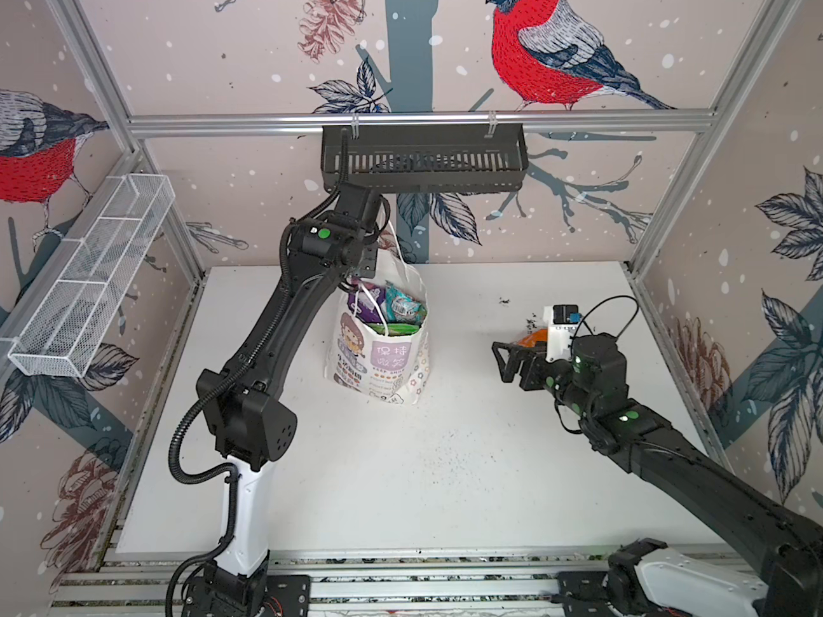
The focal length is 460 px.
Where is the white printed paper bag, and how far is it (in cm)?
(391, 369), 84.5 cm
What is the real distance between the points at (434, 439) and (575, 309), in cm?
38.9
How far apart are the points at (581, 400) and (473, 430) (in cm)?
31.4
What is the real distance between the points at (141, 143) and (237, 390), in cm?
67.4
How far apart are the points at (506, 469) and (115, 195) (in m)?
0.906
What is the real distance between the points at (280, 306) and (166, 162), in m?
0.664
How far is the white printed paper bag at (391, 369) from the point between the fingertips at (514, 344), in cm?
22.6
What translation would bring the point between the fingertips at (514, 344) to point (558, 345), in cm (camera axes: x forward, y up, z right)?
-10.2, 0.6, 4.4
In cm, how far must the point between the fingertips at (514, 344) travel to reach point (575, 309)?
14.3
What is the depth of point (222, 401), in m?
0.562
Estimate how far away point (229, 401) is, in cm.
57.5
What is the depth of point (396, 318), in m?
0.911
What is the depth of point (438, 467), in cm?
88.9
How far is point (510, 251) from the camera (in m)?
1.238
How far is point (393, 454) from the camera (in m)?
0.900
